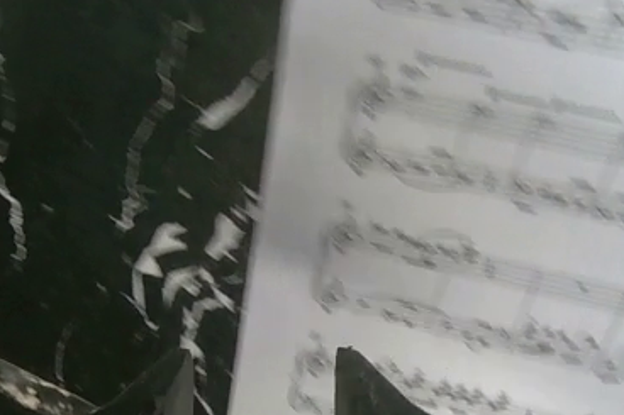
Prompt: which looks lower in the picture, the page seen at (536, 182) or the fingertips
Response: the fingertips

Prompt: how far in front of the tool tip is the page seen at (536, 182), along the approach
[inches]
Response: about 1.9 in

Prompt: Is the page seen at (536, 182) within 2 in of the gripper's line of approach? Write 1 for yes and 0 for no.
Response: 0

